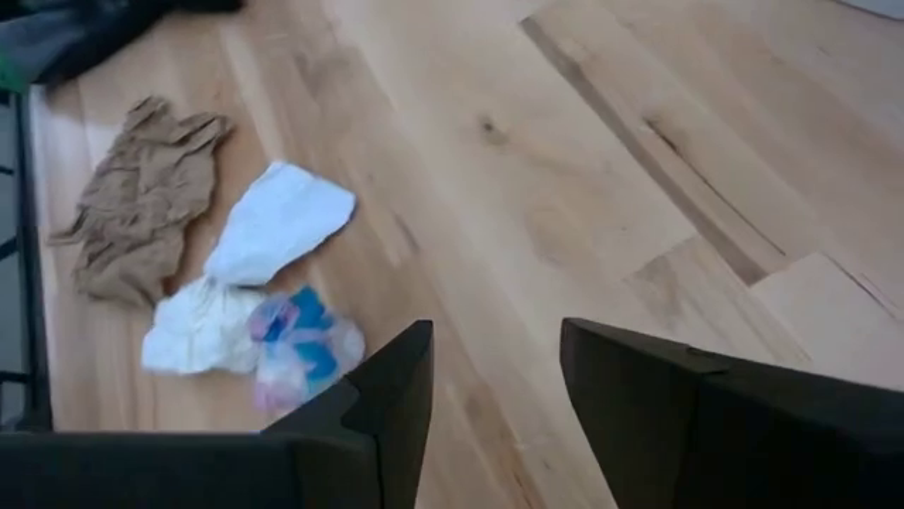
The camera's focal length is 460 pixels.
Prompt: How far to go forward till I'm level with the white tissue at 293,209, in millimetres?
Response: about 165mm

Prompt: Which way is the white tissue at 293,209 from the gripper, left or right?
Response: left

